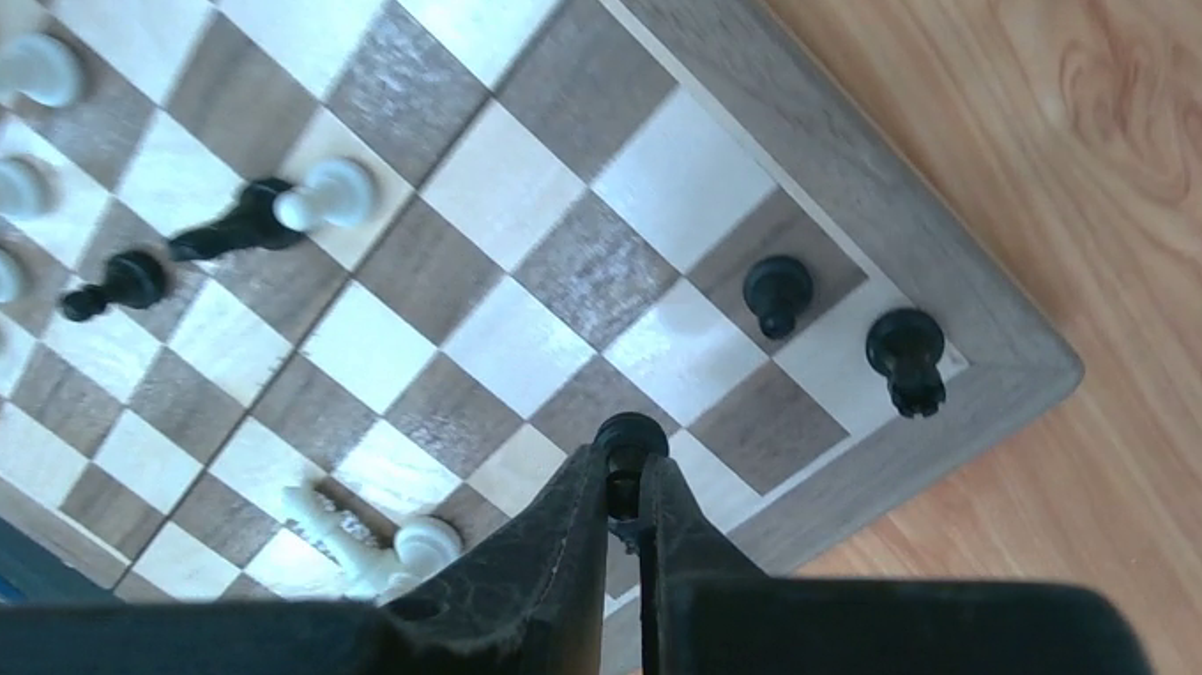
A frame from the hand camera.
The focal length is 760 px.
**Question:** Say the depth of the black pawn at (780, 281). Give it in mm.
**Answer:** 170 millimetres or so.

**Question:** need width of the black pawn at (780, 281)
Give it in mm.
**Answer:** That'd be about 15 millimetres.

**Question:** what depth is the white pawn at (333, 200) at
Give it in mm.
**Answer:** Around 173 millimetres.

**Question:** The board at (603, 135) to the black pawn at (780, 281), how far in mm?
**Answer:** They're about 51 millimetres apart.

